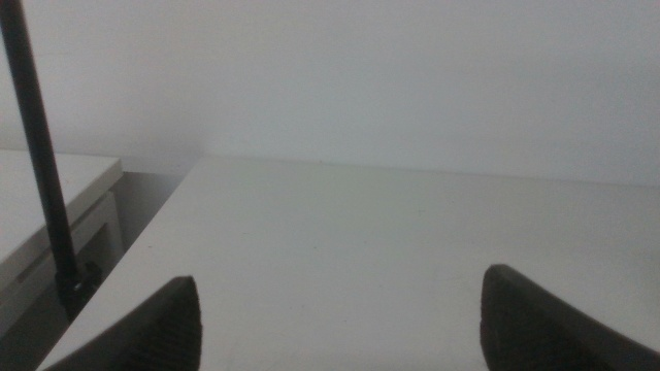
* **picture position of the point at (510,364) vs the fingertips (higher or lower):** lower
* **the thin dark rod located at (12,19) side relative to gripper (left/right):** left
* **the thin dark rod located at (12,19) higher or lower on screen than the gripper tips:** higher
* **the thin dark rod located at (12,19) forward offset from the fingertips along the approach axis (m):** 0.288
